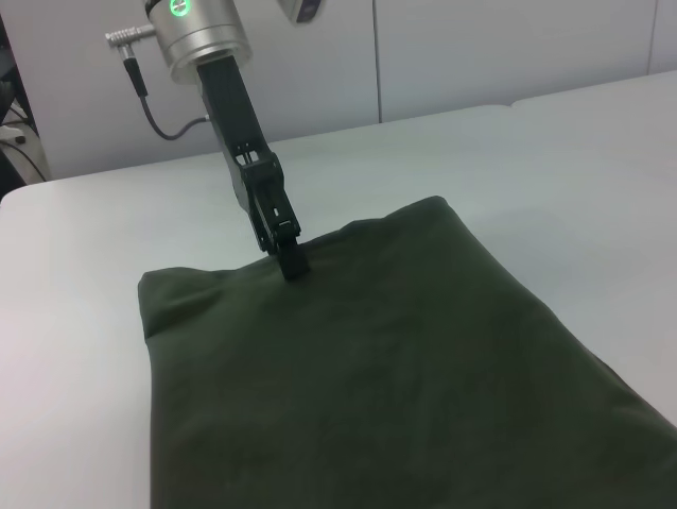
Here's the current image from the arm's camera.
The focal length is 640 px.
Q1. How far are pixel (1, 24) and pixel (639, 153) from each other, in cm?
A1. 67.6 centimetres.

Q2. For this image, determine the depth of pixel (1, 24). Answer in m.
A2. 0.703 metres.

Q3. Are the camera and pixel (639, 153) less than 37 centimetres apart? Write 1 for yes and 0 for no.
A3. 0

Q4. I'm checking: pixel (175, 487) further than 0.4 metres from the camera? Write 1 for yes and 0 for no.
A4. 0

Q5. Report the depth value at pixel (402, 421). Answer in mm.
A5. 328 millimetres.

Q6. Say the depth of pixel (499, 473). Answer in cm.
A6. 29.3 centimetres.

